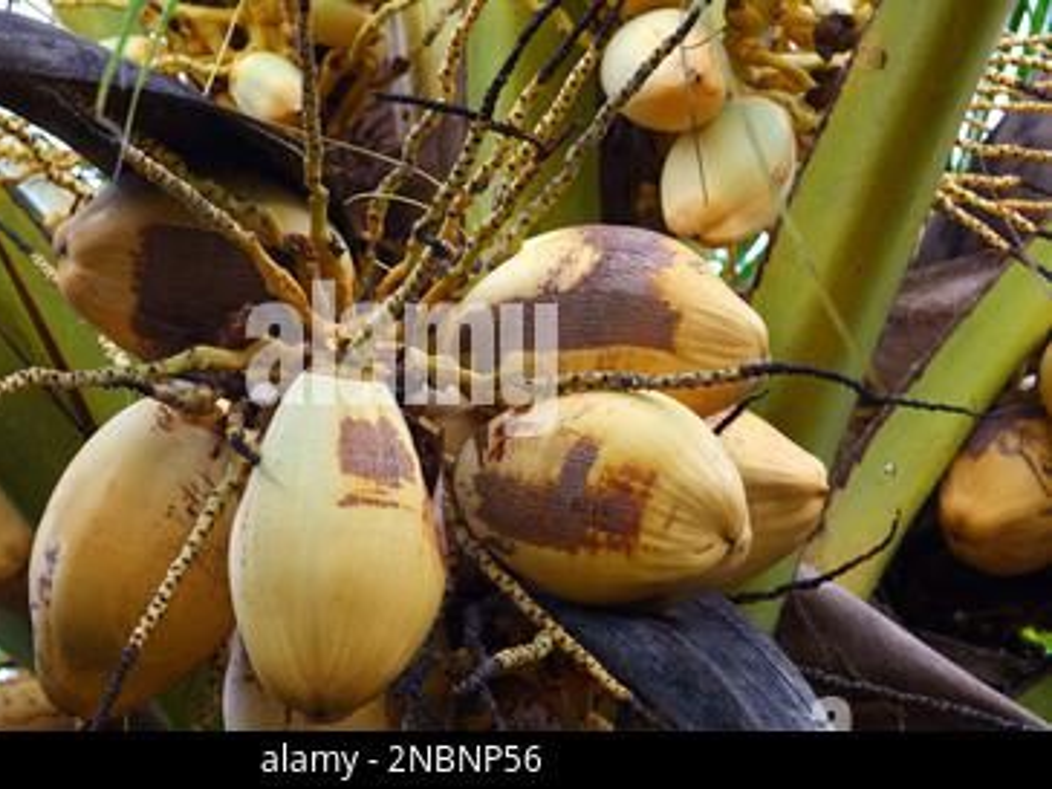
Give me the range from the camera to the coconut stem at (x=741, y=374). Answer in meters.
1.86 metres.
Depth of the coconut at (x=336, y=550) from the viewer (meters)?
1.74 metres.
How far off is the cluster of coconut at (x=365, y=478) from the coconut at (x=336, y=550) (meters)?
0.06 metres.
